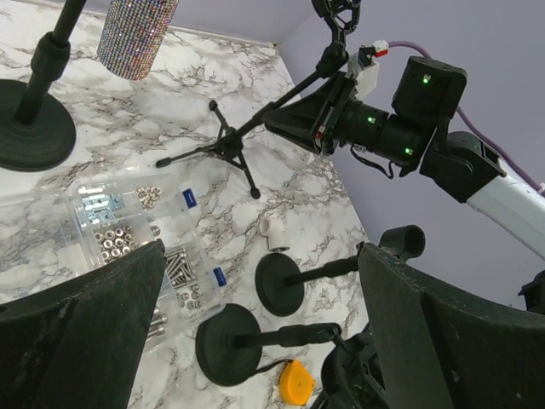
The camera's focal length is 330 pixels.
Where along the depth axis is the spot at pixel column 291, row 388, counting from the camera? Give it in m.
0.504 m

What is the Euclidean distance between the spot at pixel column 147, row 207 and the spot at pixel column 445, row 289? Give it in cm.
42.4 cm

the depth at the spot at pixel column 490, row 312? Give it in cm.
7.2 cm

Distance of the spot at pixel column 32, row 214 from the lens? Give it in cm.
35.6 cm

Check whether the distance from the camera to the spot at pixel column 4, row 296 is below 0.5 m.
yes

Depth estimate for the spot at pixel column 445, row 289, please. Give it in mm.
92 mm

